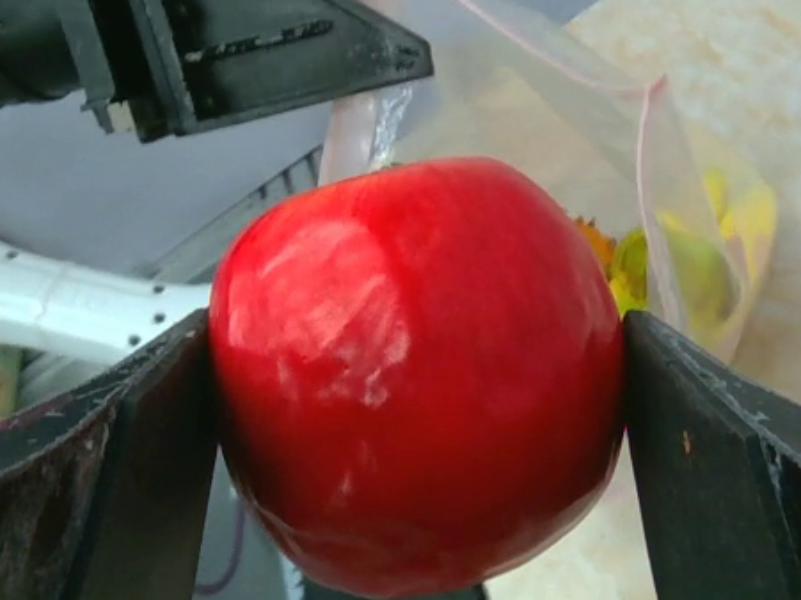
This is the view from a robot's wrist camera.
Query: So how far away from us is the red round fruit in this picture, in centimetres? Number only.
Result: 10.8
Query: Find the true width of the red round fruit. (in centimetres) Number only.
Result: 6.4
